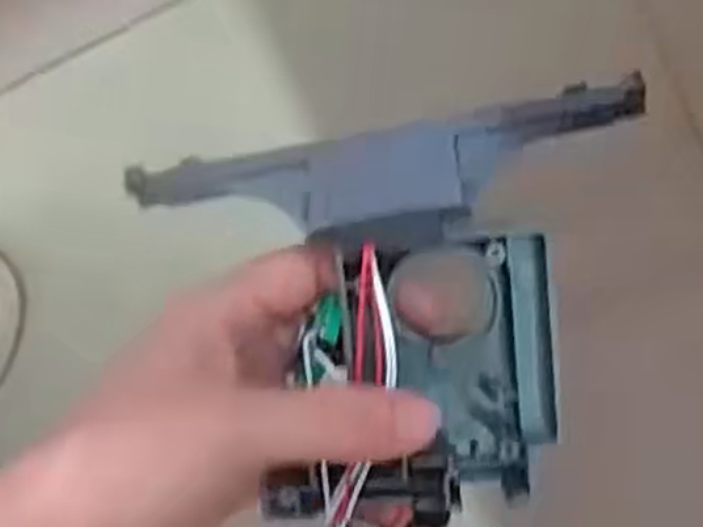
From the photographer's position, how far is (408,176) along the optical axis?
262 mm

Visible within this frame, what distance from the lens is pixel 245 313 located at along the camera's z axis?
27.6cm

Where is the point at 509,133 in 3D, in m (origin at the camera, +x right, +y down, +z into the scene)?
(0.041, -0.034, 0.264)

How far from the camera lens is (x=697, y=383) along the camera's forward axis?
673mm

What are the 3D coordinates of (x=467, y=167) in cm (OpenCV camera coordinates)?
(3.0, -2.5, 26.0)

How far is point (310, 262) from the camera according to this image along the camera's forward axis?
11.07 inches

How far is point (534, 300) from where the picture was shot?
27.1 cm

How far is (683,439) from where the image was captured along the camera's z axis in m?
0.675

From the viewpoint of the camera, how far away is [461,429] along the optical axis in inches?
11.35

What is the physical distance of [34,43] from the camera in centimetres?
69.1

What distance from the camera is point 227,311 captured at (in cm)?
27.0
